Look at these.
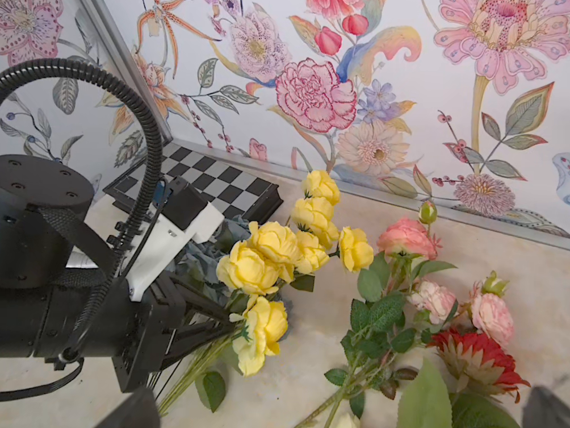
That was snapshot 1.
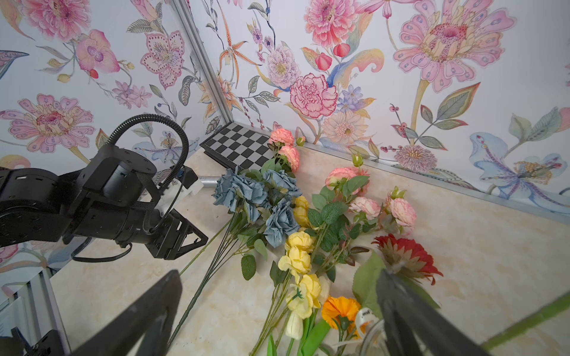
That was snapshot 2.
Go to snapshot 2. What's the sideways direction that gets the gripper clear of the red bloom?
left
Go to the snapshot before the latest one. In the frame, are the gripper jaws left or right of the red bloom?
left
